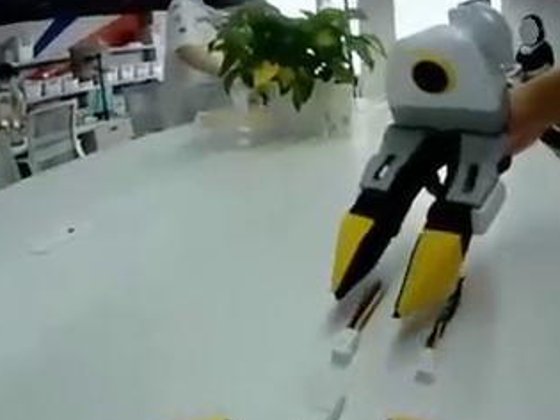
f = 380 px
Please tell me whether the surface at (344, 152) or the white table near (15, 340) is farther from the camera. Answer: surface at (344, 152)
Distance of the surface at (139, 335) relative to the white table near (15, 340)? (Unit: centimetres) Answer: 10.6
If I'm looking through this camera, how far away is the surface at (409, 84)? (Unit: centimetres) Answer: 20.9
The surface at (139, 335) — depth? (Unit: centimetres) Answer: 21.2
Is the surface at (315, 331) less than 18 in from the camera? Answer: yes
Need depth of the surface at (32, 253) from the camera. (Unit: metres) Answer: 0.359
